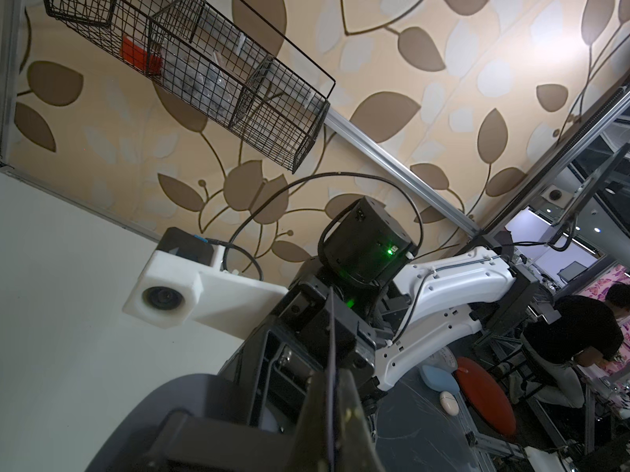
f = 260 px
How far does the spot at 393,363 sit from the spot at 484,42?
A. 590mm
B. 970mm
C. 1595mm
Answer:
A.
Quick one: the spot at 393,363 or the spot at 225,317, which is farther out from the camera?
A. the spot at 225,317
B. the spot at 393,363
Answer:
B.
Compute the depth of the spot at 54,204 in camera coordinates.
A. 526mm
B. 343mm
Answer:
A.
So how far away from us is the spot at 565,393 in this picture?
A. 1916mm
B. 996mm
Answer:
A.
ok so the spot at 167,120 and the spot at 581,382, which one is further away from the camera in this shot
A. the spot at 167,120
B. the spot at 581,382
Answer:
B.
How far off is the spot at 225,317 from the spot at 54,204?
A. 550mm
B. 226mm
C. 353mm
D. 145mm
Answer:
A.
